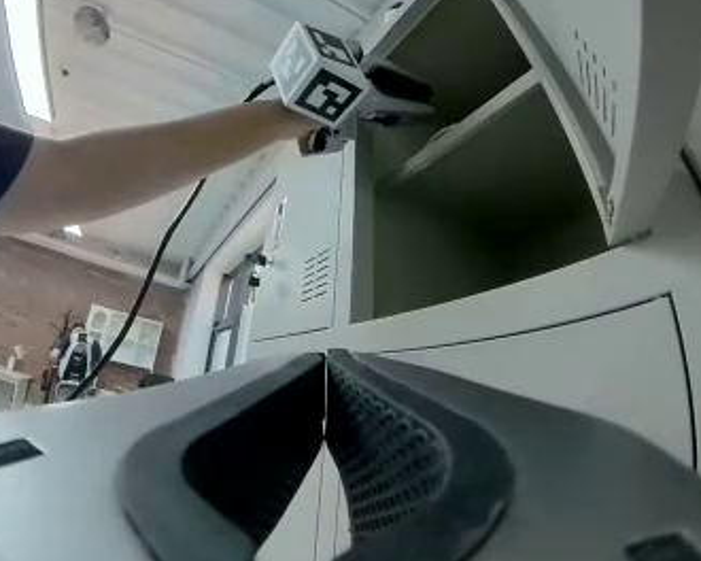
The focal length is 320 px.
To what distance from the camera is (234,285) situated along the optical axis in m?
3.738

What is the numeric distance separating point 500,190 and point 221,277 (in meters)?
4.228

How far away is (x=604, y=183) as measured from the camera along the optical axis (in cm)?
14.6

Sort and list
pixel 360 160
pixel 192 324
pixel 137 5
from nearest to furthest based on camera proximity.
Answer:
pixel 360 160
pixel 137 5
pixel 192 324

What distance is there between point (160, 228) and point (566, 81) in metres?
4.164

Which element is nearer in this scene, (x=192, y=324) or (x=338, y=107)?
(x=338, y=107)

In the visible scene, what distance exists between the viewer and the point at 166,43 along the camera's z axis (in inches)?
51.08

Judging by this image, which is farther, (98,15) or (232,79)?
(232,79)

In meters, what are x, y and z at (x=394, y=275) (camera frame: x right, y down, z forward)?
(0.051, -0.005, 0.383)

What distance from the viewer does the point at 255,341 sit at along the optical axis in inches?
21.44

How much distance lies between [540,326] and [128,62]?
230.2 centimetres

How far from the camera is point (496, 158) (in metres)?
0.359

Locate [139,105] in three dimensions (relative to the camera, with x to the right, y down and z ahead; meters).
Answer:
(-1.481, -1.145, 1.727)

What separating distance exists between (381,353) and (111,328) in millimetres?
5006

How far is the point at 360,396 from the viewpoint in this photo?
0.321 feet

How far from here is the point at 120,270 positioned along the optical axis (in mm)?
4151

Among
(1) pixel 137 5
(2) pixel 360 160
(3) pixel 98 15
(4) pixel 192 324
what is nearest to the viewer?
(2) pixel 360 160

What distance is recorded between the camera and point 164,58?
1395mm

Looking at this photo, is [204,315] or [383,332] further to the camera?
[204,315]

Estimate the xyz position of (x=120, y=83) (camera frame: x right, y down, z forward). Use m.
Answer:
(-1.530, -1.209, 1.535)

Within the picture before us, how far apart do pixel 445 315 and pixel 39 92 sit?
7.432ft

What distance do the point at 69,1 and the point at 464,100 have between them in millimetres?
2105

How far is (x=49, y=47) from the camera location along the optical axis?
117.6cm
